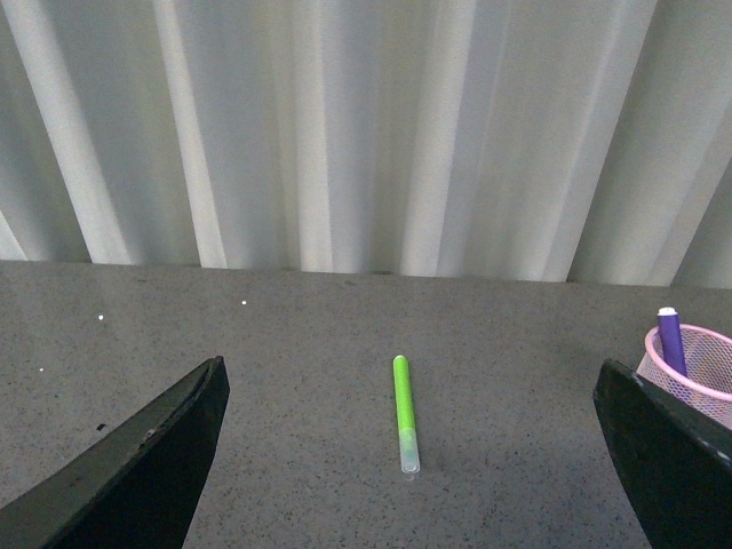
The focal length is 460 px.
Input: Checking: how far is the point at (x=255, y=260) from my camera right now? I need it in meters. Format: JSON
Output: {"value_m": 0.673}
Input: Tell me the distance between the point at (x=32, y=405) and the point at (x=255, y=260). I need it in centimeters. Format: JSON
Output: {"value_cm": 32.5}
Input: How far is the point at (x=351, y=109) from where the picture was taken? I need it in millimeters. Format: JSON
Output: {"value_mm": 533}
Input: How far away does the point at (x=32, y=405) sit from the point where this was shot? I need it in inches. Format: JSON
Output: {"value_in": 16.8}
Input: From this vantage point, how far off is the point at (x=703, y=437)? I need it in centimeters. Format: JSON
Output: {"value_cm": 7.3}
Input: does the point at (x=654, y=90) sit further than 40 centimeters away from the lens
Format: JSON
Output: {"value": true}
